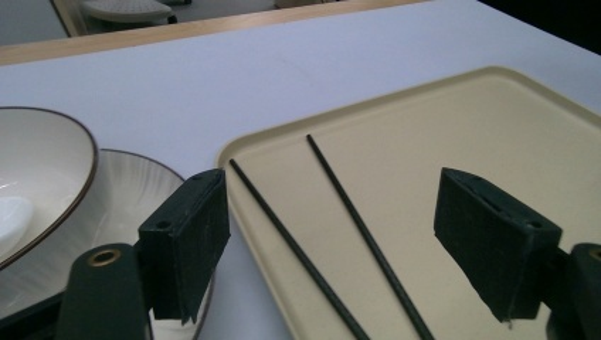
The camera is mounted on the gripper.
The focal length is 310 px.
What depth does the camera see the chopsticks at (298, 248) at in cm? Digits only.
19.6
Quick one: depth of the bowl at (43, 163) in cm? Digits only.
17.6
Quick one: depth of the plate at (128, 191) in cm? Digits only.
20.3
